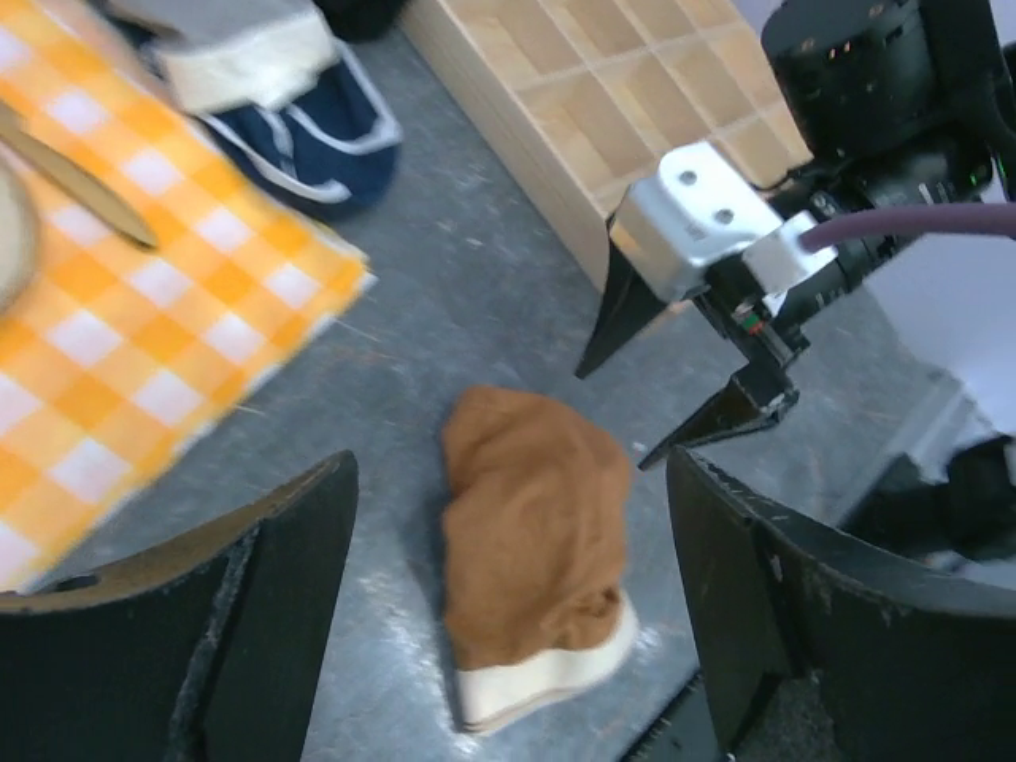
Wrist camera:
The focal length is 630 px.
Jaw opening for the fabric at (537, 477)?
About 10.4 cm
